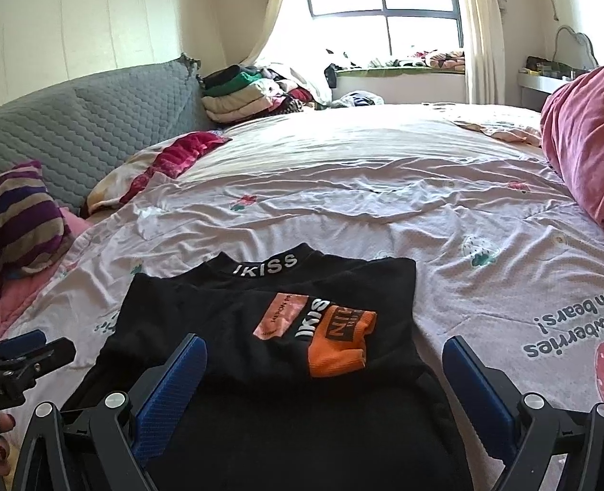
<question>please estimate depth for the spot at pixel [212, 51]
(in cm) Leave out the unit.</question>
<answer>227.5</answer>
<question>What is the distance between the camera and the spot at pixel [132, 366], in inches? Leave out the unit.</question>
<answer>10.8</answer>
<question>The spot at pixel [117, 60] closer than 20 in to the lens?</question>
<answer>no</answer>
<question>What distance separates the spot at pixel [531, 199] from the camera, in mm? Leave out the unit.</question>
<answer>436</answer>
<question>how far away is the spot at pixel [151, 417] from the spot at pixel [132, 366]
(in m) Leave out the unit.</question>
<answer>0.269</answer>
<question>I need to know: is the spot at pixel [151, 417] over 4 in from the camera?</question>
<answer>no</answer>
